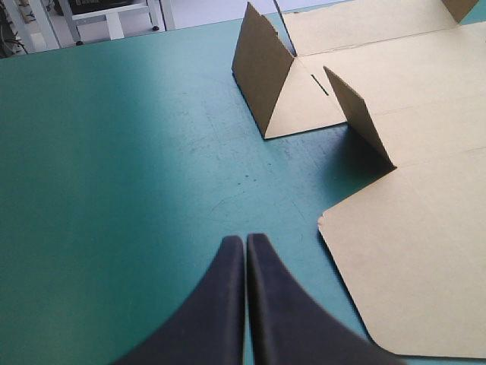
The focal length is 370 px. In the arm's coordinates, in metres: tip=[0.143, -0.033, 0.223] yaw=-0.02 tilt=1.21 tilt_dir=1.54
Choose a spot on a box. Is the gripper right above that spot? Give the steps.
Box: pixel (410, 213)
Where the gripper would land: below the image
Gap right in the image ≈ 0.161 m
Gap up in the image ≈ 0.159 m
Image right, in the arm's axes = (cos(yaw), sin(yaw)) = (cos(-0.02), sin(-0.02)) = (1.000, -0.020)
Image up, in the arm's axes = (-sin(yaw), cos(yaw)) = (0.020, 1.000)
Move = gap right × image right + gap up × image up = 0.161 × (1.000, -0.020) + 0.159 × (0.020, 1.000) = (0.164, 0.156) m
New position = tip + move = (0.143, -0.033) + (0.164, 0.156) = (0.307, 0.123) m
Length of the move = √(0.164² + 0.156²) = 0.226 m
Lined up (within 0.02 m)? 0.226 ≥ 0.02, so no
